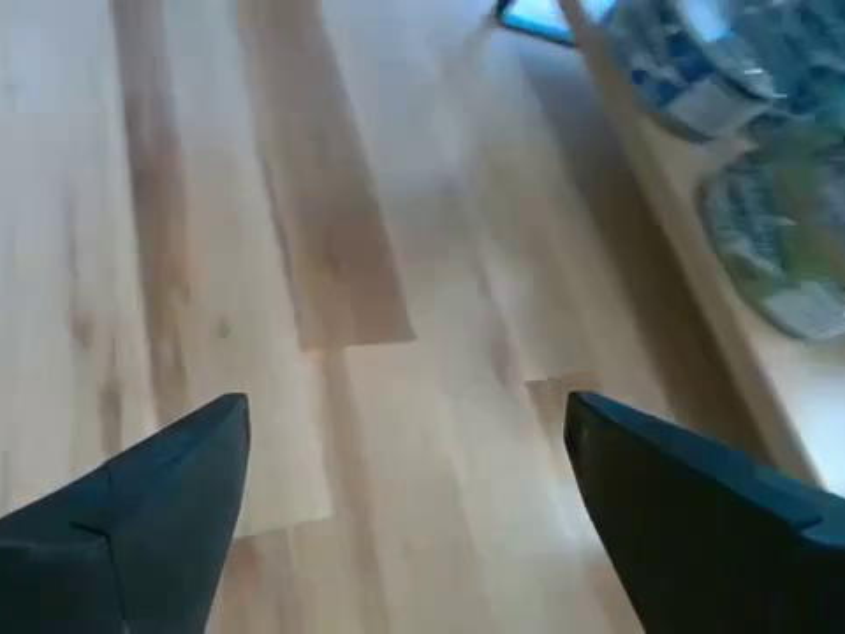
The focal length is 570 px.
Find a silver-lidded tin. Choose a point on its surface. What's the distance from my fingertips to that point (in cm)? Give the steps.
Where the fingertips would meet: pixel (417, 415), depth ≈ 10.9 cm
Silver-lidded tin: pixel (705, 85), depth ≈ 23.3 cm
Ahead = object depth − fingertip depth = 23.3 − 10.9 = 12.4 cm
Right of the fingertips ≈ 13.0 cm
Down from the fingertips ≈ -11.4 cm
Total distance = √(ahead² + right² + down²) = √(12.4² + 13.0² + (-11.4)²) = 21.3 cm
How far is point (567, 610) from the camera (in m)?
0.179
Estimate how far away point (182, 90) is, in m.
0.194
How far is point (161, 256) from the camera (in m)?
0.165
